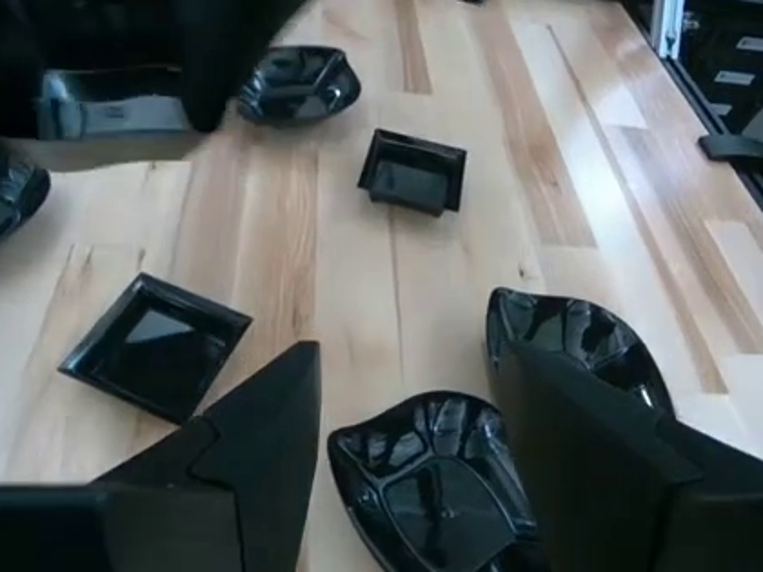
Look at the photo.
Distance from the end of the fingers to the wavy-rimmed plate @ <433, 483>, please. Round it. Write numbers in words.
fifteen centimetres
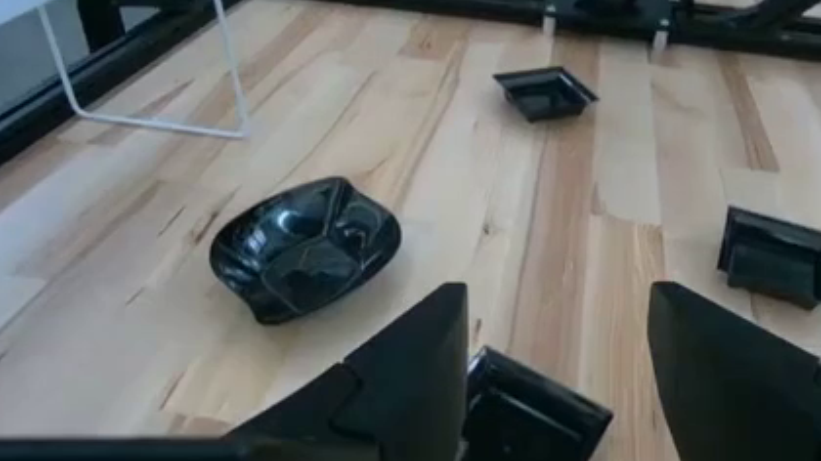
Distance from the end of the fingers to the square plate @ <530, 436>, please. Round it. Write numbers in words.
sixteen centimetres
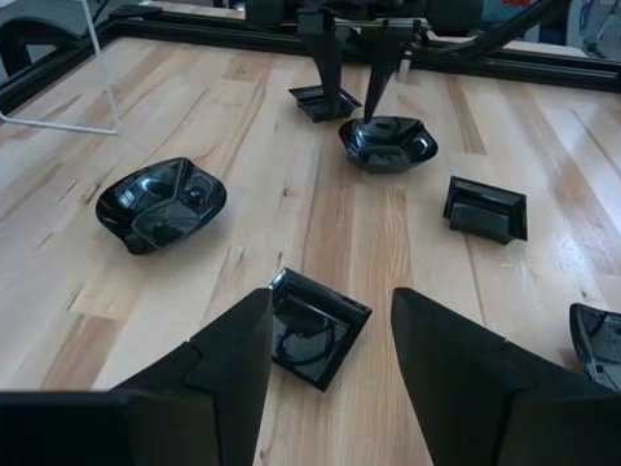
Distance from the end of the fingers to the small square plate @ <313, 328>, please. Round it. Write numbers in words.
fourteen centimetres
